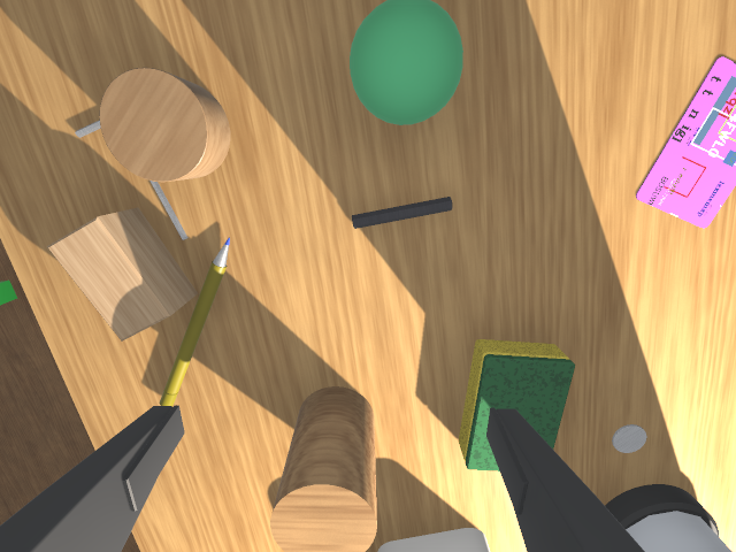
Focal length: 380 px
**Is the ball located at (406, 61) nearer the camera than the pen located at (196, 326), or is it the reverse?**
The ball.

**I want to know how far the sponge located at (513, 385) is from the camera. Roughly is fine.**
0.25 m.

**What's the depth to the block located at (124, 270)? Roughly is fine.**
0.21 m.

